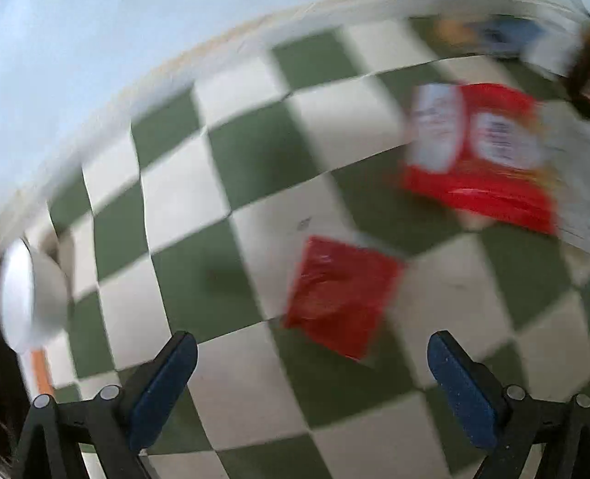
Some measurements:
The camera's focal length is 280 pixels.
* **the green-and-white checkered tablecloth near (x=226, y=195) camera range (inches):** 8.3
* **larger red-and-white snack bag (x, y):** (x=478, y=151)
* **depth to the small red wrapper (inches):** 6.8
